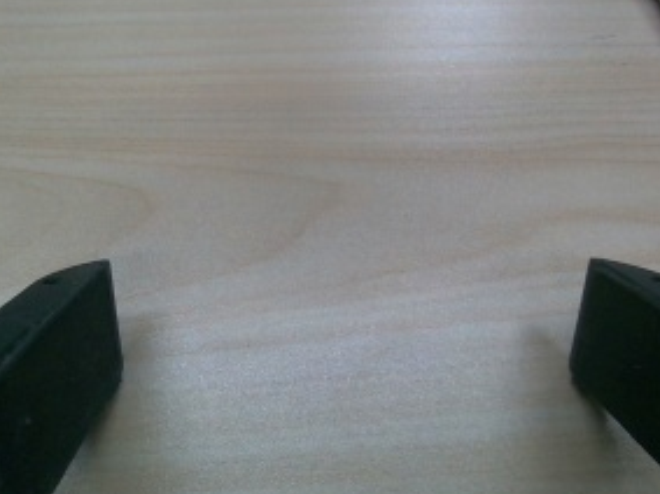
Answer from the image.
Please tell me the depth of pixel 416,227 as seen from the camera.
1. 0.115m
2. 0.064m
1
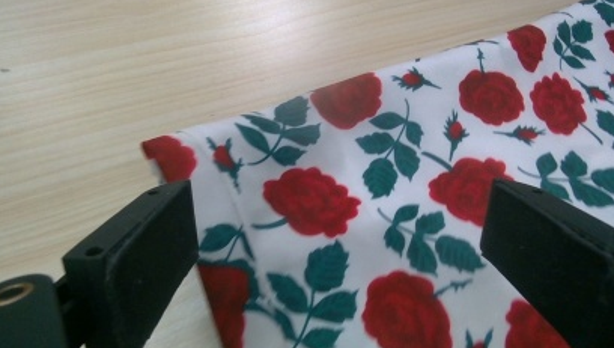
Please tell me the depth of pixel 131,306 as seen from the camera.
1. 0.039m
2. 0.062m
2
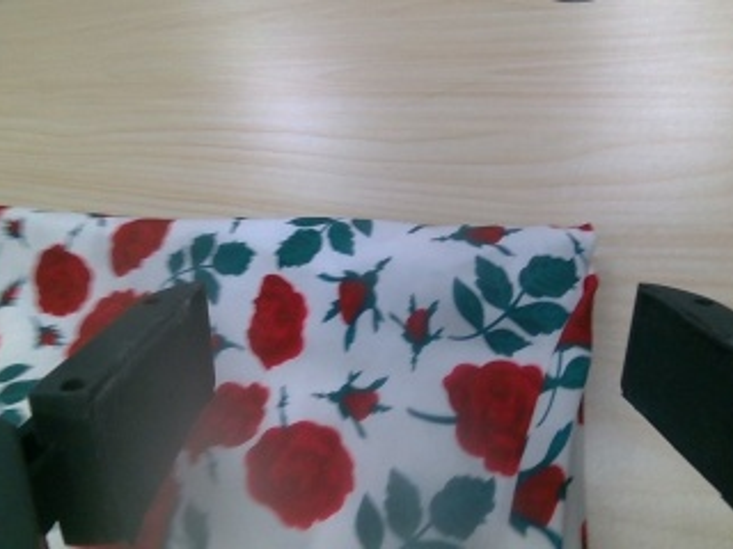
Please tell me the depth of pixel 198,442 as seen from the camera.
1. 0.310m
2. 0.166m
2
